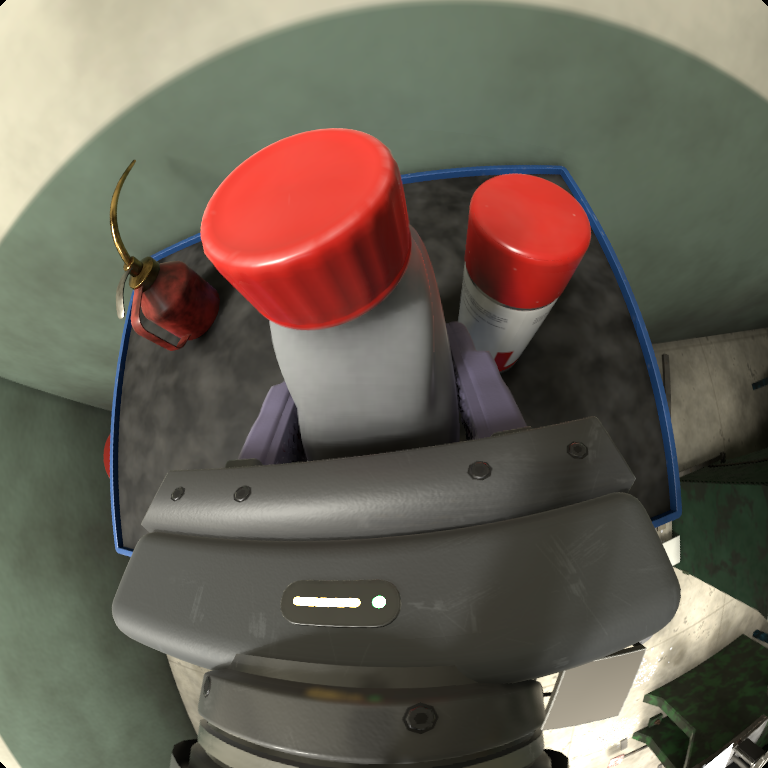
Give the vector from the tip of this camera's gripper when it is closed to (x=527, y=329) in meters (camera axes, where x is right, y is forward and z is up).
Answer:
(0.095, 0.044, 0.021)

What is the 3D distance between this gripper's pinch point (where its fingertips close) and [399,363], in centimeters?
7.5

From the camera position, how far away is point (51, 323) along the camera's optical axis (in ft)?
1.60

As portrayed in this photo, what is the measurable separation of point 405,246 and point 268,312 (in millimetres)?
30

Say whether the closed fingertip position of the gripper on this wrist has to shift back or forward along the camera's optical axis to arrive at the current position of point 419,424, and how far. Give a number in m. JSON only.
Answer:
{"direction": "back", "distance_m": 0.065}

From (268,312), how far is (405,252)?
2.9cm

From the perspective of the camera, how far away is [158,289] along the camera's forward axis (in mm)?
277

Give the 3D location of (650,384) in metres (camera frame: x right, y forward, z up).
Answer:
(0.278, 0.259, -0.001)

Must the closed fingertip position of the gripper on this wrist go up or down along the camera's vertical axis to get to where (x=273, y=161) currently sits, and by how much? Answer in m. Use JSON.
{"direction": "up", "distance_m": 0.029}

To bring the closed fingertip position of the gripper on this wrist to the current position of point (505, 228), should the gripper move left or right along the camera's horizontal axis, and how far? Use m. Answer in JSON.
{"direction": "right", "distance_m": 0.057}

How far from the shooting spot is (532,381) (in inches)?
11.12

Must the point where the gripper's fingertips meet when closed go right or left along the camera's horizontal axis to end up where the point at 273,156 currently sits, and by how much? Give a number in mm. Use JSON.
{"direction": "left", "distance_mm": 21}

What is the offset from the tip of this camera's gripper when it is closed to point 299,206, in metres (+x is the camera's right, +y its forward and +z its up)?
(-0.013, -0.106, 0.014)

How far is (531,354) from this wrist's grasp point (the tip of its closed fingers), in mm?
198

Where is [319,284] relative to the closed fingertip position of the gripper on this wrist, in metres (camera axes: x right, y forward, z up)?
(-0.009, -0.102, 0.001)

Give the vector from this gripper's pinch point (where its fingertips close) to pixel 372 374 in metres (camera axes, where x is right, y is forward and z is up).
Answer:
(-0.002, -0.074, -0.012)

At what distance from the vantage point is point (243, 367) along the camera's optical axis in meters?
0.33

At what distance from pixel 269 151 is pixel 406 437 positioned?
0.255 feet

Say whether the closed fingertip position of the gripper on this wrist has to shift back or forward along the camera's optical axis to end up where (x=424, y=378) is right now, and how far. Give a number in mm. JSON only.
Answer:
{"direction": "back", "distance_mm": 70}

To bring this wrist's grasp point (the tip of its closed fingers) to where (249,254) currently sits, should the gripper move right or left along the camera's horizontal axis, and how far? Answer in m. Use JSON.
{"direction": "left", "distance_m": 0.020}
